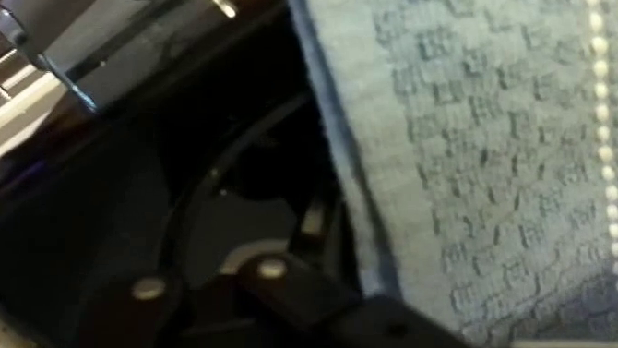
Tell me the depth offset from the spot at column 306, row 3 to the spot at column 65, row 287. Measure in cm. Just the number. 3.5
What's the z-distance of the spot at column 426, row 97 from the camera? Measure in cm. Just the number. 13.4
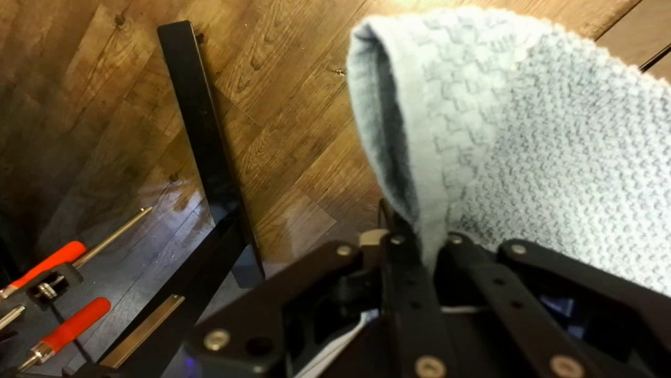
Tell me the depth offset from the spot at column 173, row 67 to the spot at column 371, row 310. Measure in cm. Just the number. -69.1
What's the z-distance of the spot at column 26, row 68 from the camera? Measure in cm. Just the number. 96.1
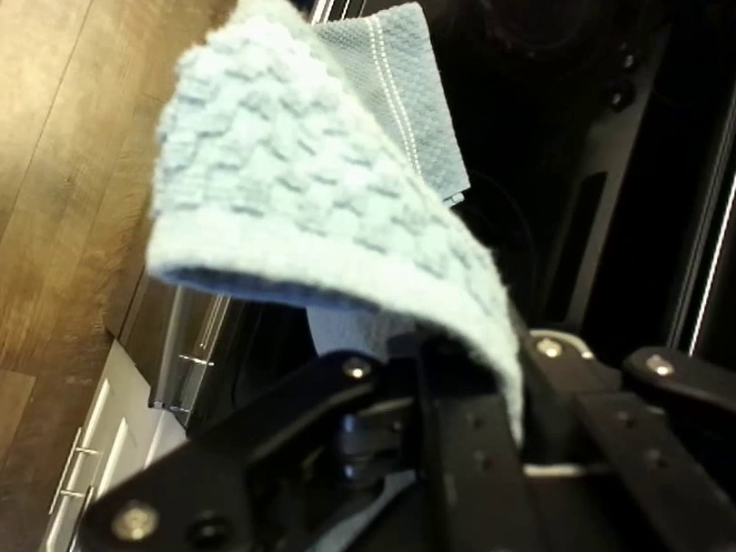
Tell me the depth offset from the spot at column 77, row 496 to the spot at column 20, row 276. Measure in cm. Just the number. 26.0
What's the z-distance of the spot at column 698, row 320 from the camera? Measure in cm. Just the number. 87.0
